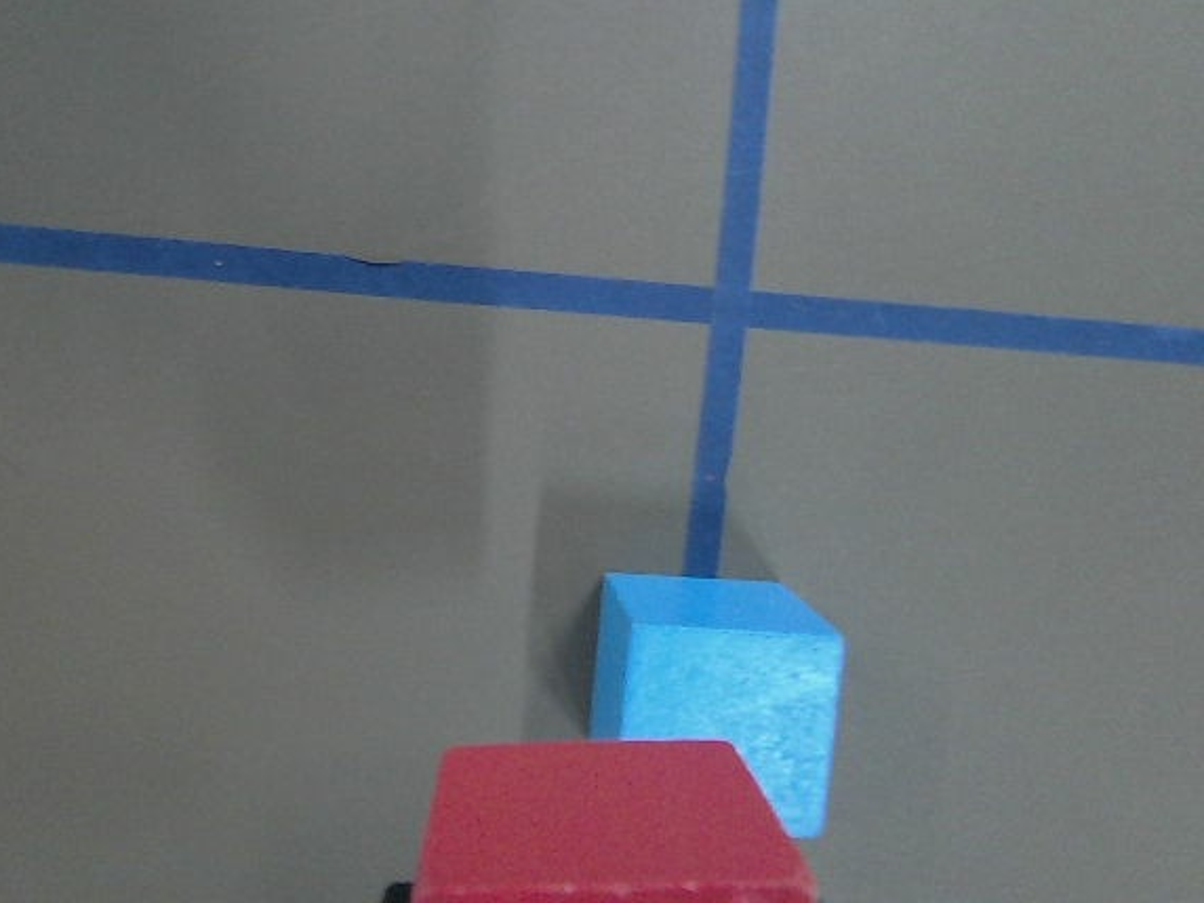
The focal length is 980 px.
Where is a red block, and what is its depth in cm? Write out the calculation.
Pixel: (560, 819)
Opposite edges: (430, 821), (777, 821)
Span in the image = 777 - 430 = 347 px
Real span: about 4.9 cm
Distance = focal length * real span / span in the image = 980 * 4.9 / 347 = 13.8 cm
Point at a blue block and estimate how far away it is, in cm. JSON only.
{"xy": [733, 661], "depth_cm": 22.3}
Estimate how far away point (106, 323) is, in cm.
25.8
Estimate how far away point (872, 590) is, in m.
0.28
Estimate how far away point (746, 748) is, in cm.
22.5
